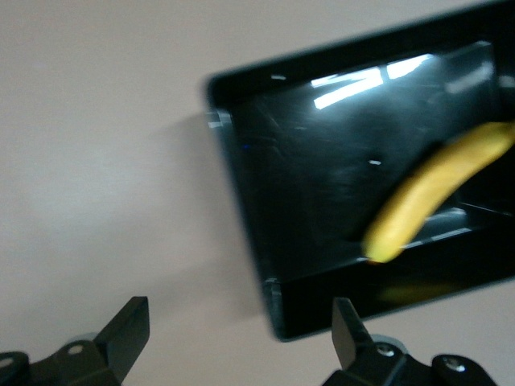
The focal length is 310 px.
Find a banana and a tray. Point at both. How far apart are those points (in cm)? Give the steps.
Banana: at (431, 193), depth ≈ 33.0 cm
Tray: at (278, 240), depth ≈ 36.9 cm
Offset in the image plane ≈ 17.1 cm
Depth offset = 36.9 - 33.0 = 3.9 cm
Distance = √(offset in the image plane² + depth offset²) = √(17.1² + 3.9²) = 17.5 cm
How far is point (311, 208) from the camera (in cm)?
36.3
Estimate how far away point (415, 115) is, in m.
0.350
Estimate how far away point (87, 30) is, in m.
0.325
